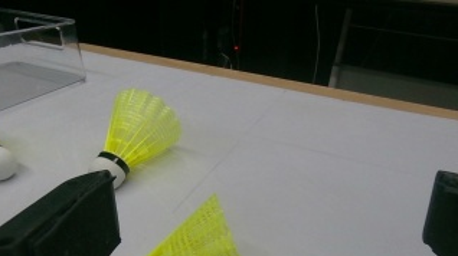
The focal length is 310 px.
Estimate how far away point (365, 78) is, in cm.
155.4
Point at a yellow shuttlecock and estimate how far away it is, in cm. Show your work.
Location: (144, 133)
Edges: (108, 131), (162, 151)
Span in the image = √((162 − 108)² + (151 − 131)²) = 58 px
Physical span ≈ 4.5 cm
Depth = focal length × physical span / span in the image = 310 × 4.5 / 58 = 24.1 cm
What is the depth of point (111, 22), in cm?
135.8
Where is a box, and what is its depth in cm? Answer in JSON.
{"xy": [10, 55], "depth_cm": 33.4}
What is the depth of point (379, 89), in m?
1.555
